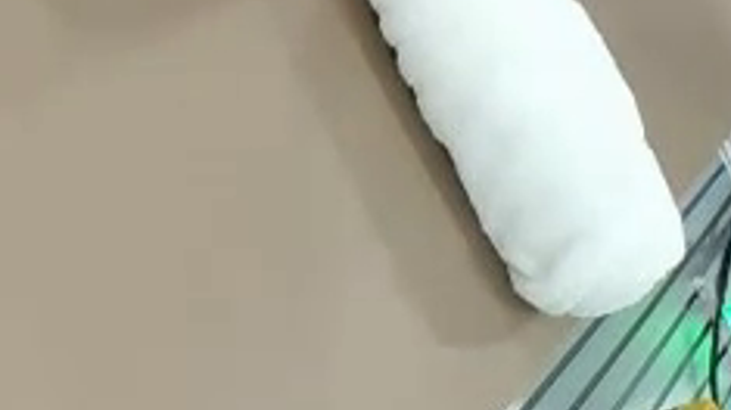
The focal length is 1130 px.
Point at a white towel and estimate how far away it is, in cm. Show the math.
Location: (517, 76)
Opposite edges: (437, 140), (607, 50)
Span in the image = √((607 - 437)² + (140 - 50)²) = 192 px
Actual span ≈ 8.7 cm
Depth = focal length · actual span / span in the image = 1130 · 8.7 / 192 = 51.2 cm
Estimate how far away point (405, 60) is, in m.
0.499
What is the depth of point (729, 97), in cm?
79.8
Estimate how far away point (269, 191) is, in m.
0.432
